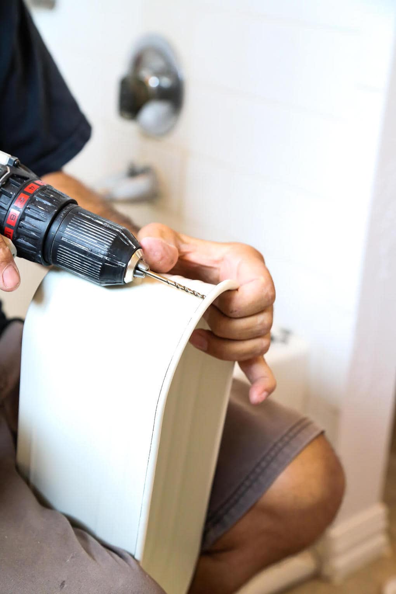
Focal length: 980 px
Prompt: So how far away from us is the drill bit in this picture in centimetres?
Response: Depth: 66.7 cm.

